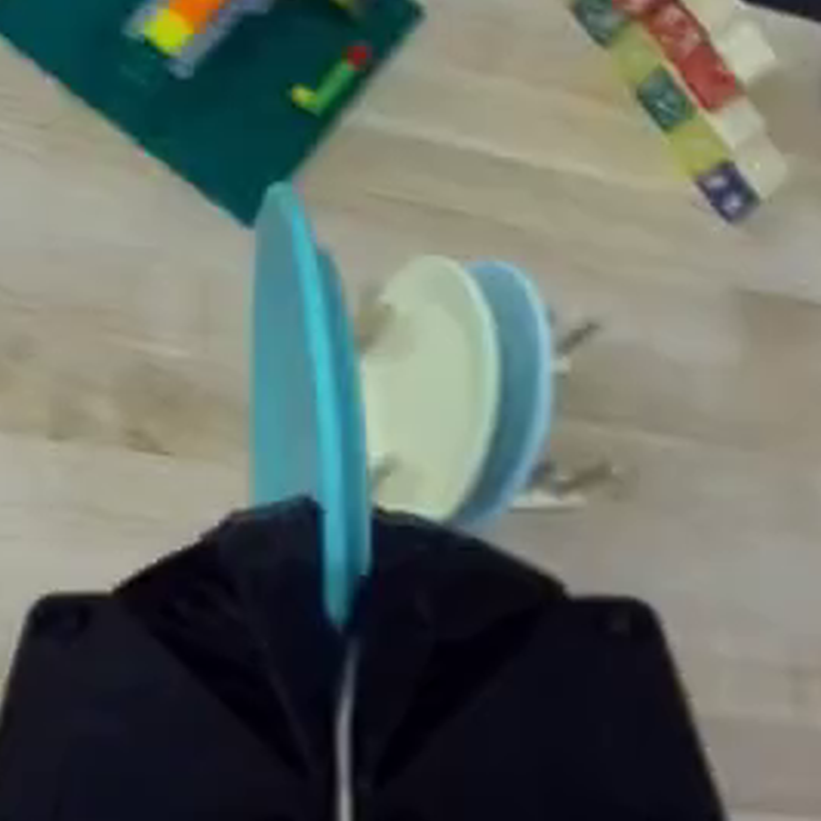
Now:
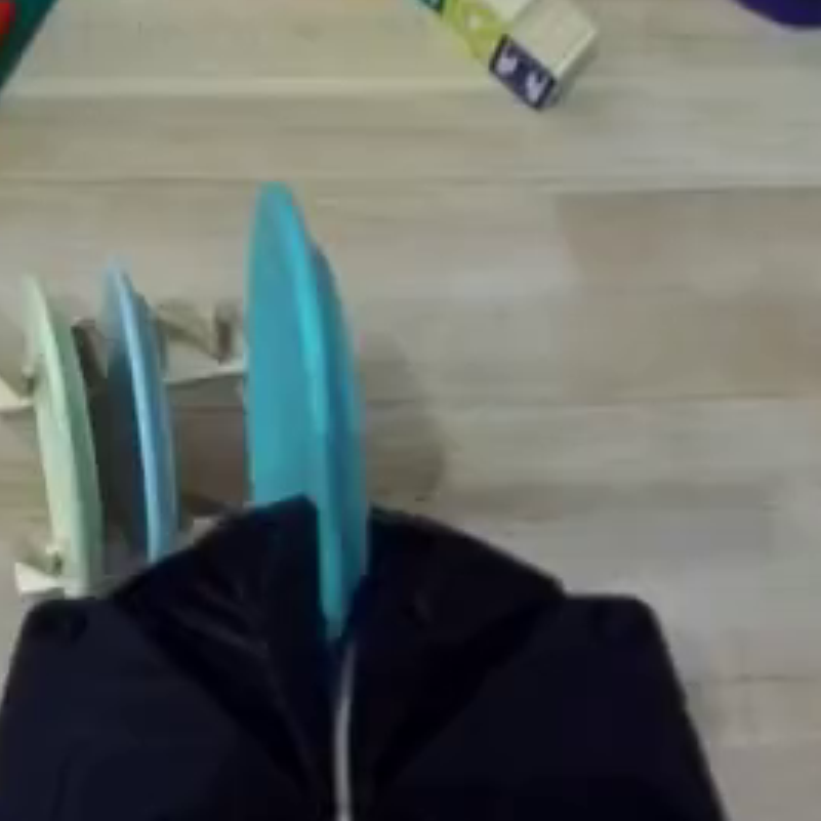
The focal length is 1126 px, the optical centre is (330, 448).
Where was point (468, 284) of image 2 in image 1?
[663, 340]
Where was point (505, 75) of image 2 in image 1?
[711, 189]
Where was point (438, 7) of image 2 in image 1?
[667, 128]
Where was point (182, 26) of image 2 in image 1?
[478, 96]
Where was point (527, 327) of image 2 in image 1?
[701, 381]
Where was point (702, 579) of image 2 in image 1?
[805, 596]
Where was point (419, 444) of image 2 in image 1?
[617, 454]
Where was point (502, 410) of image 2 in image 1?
[678, 440]
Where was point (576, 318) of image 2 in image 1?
[736, 382]
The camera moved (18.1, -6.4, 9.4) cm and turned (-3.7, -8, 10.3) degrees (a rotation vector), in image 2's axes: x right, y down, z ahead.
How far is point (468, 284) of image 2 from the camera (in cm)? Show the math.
Match in image 1: (663, 340)
Lens distortion: small
Without the rotation = (663, 340) rotated by (3.7, 8, -10.3) degrees = (813, 182)
Disparity in x = 813 - 468 = 345 px
Pixels from centre = 813 - 330 = 483 px
Depth = (focal length * move right - pixels from centre * move ahead) / disparity = (1126 * 18.1 - 483 * 9.4) / 345 = (20380.6 - 4540.2) / 345 = 15840.4 / 345 = 45.9 cm
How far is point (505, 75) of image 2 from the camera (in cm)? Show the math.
Match in image 1: (711, 189)
Lens distortion: small
Without the rotation = (711, 189) rotated by (3.7, 8, -10.3) degrees = (840, 10)
Disparity in x = 840 - 505 = 335 px
Pixels from centre = 840 - 330 = 510 px
Depth = (focal length * move right - pixels from centre * move ahead) / disparity = (1126 * 18.1 - 510 * 9.4) / 335 = (20380.6 - 4794) / 335 = 15586.6 / 335 = 46.5 cm
